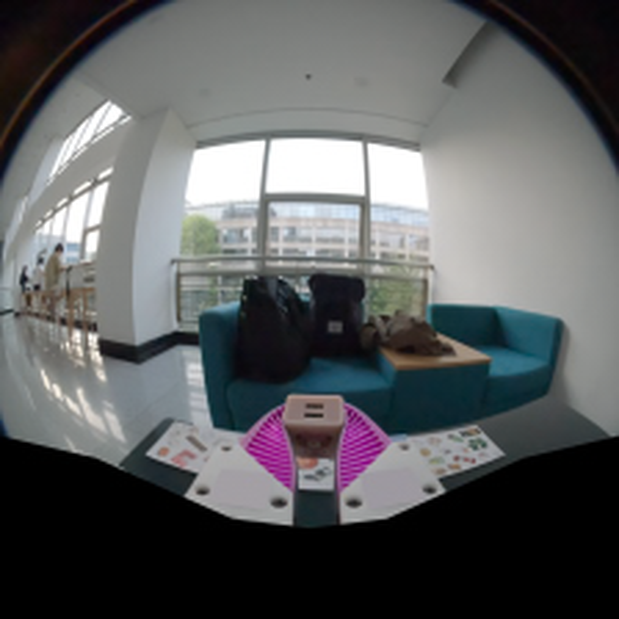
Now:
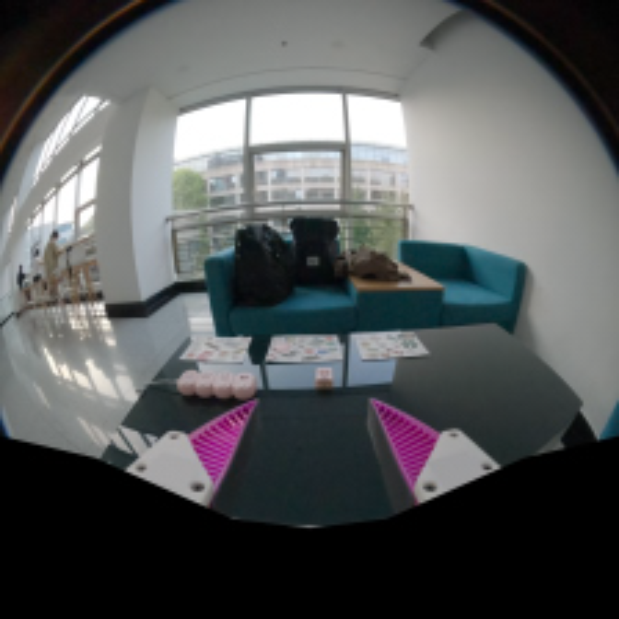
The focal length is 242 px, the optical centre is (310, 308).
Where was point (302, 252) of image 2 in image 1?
[322, 316]
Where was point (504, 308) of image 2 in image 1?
[542, 372]
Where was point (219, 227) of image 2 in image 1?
[228, 279]
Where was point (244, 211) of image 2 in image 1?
[255, 264]
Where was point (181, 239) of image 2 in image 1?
[185, 285]
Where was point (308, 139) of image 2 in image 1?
[326, 191]
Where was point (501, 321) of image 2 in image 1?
[540, 388]
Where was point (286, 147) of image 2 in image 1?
[303, 198]
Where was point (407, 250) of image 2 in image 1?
[438, 314]
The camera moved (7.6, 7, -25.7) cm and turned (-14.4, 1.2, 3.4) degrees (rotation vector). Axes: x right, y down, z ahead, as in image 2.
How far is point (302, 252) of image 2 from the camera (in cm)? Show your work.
Match in image 1: (322, 316)
Lens distortion: small
Corrected for the turn = (322, 316) rotated by (14.4, -1.2, -3.4) degrees = (316, 254)
Disparity in x = 316 - 302 = 14 px
Pixels from centre = 316 - 310 = 6 px
Depth = (focal length * move right - pixels from centre * move ahead) / disparity = (242 * 7.6 - 6 * (-25.7)) / 14 = (1839.2 - (-154.2)) / 14 = 1993.4 / 14 = 142.4 cm
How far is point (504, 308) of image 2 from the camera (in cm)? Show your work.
Match in image 1: (542, 372)
Lens distortion: too large to triangulate
Depth ≈ 110.1 cm
